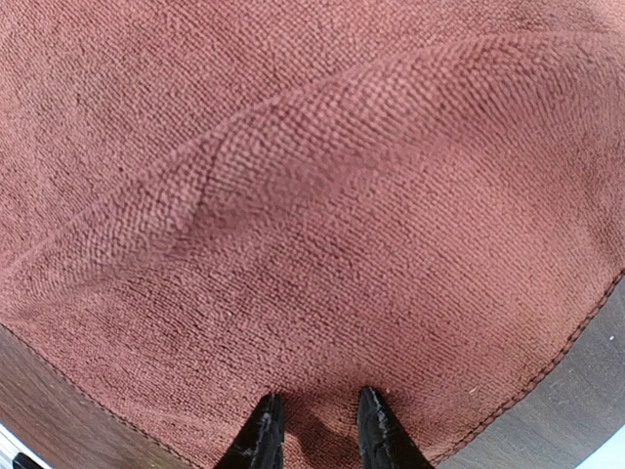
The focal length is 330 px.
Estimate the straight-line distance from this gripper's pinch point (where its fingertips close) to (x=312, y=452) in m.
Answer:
0.024

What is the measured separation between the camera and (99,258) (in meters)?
0.078

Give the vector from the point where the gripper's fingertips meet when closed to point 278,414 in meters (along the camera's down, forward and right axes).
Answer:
(-0.001, -0.006, -0.013)

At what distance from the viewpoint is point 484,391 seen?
8.9 cm

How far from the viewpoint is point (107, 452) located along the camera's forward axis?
11.1 cm

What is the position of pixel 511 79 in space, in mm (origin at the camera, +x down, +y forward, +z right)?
(-36, 63, 46)

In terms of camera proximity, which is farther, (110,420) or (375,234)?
(110,420)

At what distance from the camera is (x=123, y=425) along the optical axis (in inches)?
4.03

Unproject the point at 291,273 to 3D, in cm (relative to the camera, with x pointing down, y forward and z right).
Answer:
(1.0, 8.0, -0.6)

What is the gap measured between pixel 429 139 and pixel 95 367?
0.419ft

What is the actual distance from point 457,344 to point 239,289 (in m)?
0.062

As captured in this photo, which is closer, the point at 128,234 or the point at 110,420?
the point at 128,234

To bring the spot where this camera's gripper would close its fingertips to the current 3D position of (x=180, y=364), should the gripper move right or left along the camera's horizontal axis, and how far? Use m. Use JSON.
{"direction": "left", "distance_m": 0.043}

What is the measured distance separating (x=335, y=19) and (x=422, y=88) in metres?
0.025

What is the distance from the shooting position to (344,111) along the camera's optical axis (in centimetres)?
6.5

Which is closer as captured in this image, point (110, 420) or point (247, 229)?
point (247, 229)

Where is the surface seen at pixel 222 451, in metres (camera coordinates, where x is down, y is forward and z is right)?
(0.082, 0.101, -0.035)

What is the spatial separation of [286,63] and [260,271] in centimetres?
4.9

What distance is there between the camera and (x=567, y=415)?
0.095 m

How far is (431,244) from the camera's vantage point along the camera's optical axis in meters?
0.076

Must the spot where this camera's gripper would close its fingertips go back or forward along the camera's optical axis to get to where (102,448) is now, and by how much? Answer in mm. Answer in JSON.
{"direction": "forward", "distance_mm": 18}

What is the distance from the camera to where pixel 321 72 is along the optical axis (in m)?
0.065

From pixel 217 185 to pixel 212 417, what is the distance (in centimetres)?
7.8

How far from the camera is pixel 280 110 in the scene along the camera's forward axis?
67 millimetres

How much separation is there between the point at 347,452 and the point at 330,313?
0.059m
